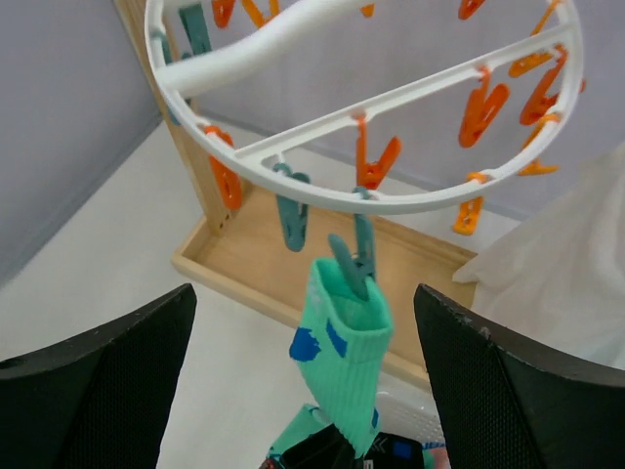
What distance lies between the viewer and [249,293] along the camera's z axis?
2.015 ft

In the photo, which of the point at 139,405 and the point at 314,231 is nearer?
the point at 139,405

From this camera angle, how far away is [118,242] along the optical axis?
72.6 cm

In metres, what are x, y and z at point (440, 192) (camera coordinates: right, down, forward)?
(0.077, -0.027, 0.230)

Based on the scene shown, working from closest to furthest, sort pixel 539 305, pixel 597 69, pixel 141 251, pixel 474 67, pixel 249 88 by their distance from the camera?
pixel 474 67
pixel 539 305
pixel 597 69
pixel 141 251
pixel 249 88

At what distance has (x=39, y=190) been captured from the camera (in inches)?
29.64

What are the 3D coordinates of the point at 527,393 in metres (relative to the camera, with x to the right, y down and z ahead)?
(0.041, 0.030, 0.072)

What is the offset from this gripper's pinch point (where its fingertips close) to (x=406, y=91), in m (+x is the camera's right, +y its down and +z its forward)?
(0.069, -0.121, 0.115)

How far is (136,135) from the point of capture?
90.5 cm

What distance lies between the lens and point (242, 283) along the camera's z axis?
673mm

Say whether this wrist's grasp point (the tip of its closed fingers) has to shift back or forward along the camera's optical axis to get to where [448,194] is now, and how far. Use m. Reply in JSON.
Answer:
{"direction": "forward", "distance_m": 0.079}

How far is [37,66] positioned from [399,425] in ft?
2.716

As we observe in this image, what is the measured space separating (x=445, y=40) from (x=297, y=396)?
0.579 m

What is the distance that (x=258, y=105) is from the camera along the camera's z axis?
84.5 cm

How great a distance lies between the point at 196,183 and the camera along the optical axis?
1.932ft

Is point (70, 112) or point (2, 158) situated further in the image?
point (70, 112)

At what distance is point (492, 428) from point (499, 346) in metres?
0.019

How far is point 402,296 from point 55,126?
2.397 ft

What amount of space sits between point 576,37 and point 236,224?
584mm

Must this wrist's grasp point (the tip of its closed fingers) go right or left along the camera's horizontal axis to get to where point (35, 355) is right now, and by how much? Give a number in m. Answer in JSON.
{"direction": "left", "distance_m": 0.052}

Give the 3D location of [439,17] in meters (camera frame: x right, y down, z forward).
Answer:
(0.184, -0.317, 0.545)

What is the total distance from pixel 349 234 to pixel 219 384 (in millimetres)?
344

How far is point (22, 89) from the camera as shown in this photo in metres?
0.657

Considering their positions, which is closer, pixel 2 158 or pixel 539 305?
pixel 539 305

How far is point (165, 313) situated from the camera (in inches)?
4.58

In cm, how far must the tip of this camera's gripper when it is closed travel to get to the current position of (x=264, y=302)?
46.9

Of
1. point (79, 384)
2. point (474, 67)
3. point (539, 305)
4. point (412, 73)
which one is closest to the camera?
point (79, 384)
